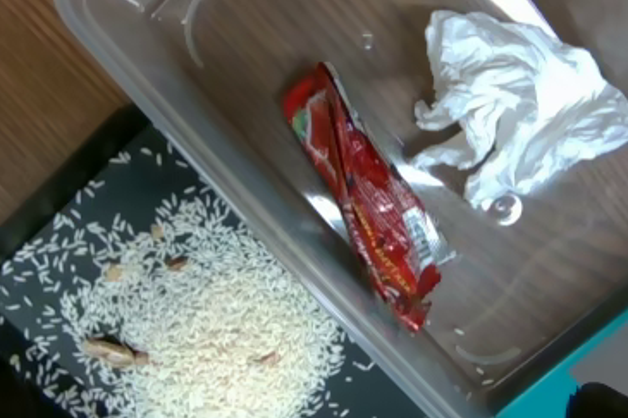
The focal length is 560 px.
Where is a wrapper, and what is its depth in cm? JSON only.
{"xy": [365, 198], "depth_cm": 27.6}
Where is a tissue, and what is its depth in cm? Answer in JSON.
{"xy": [527, 114], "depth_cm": 24.6}
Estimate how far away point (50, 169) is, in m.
0.294
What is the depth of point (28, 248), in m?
0.299
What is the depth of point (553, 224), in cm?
31.7
